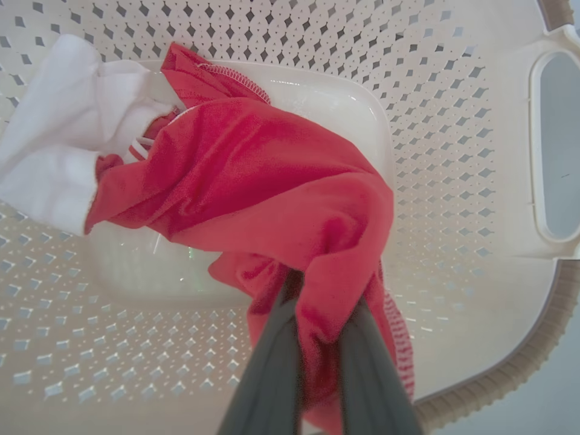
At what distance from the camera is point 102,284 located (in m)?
0.221

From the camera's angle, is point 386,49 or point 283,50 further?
point 283,50

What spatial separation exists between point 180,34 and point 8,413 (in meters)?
0.232

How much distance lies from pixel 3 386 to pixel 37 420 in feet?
0.095

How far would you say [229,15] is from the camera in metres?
0.205

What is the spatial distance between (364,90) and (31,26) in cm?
21.8

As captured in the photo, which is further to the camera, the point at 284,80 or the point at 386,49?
the point at 284,80

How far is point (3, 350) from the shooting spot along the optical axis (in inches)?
5.66

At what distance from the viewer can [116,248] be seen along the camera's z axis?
230 mm

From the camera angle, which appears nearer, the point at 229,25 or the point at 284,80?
the point at 229,25

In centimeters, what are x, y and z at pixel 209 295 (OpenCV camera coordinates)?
(-6.3, 6.2, 23.6)

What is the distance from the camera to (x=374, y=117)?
22.3cm

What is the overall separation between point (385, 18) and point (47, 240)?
26.5cm

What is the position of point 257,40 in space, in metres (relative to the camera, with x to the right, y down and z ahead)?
(-0.024, -0.133, 0.228)

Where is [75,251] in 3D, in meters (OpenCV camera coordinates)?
(-0.153, 0.024, 0.220)

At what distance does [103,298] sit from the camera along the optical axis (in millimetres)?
212

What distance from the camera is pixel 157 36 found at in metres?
0.216

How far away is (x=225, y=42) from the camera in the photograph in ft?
0.749

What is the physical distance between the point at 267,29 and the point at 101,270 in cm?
21.3

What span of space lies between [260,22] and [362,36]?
73mm

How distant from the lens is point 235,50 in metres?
0.236
